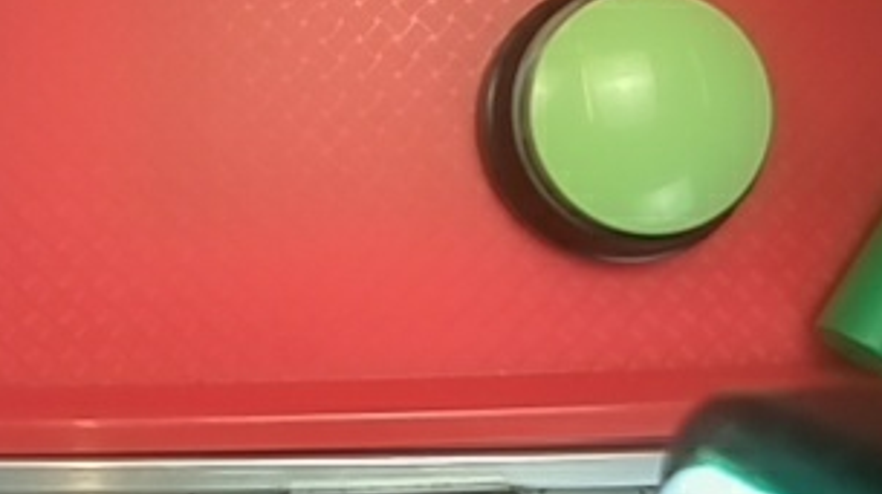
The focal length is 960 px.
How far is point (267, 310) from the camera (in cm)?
29.8
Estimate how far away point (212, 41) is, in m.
0.303
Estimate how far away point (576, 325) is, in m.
0.299
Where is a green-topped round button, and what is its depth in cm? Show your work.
Location: (640, 93)
Opposite edges: (523, 65), (764, 155)
Size in the image = √((764 - 523)² + (155 - 65)²) = 257 px
Physical size ≈ 7.4 cm
Depth = focal length · physical size / size in the image = 960 · 7.4 / 257 = 27.6 cm
